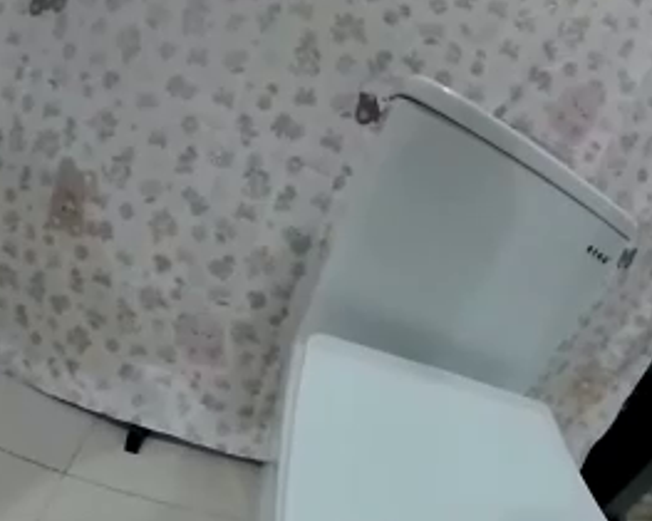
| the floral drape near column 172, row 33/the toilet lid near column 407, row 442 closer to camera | The toilet lid |
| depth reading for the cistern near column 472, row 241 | 39 cm |
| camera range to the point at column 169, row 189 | 60 cm |
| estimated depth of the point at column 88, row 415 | 66 cm |
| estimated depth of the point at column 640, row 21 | 49 cm |
